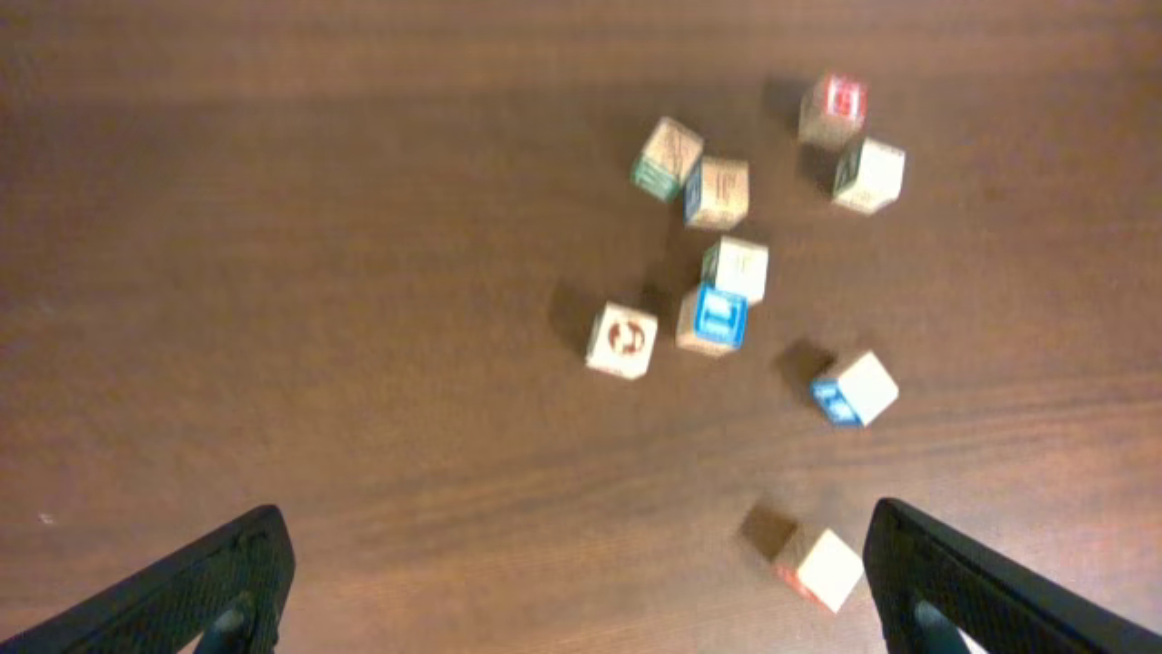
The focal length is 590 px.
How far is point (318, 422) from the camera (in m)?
0.317
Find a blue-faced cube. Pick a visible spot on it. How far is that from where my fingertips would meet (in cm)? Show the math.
Where the fingertips would meet: at (576, 537), depth: about 9.5 cm
Blue-faced cube: at (854, 389), depth: about 34.4 cm
Forward = object depth - fingertip depth = 34.4 - 9.5 = 24.9 cm
Right of the fingertips: about 16.0 cm
Down from the fingertips: about 0.2 cm
Distance = sqrt(forward^2 + right^2 + down^2) = sqrt(24.9^2 + 16.0^2 + 0.2^2) = 29.6 cm
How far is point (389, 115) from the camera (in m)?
0.360
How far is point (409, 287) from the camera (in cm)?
34.1
